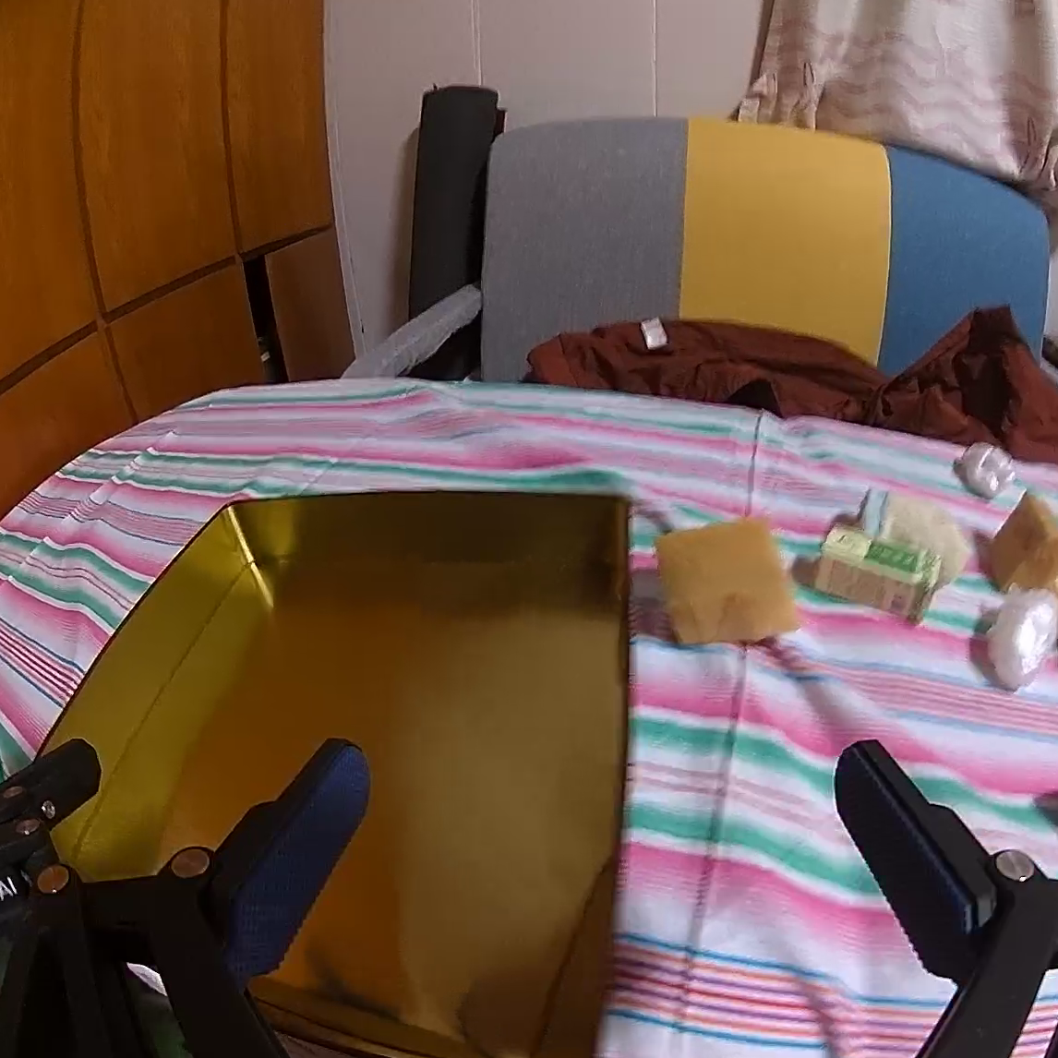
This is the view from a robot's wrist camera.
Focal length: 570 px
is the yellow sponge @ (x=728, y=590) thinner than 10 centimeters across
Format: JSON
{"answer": true}
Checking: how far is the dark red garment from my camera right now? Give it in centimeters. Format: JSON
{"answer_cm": 74.4}
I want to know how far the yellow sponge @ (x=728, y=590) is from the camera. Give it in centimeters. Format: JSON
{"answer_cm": 26.6}
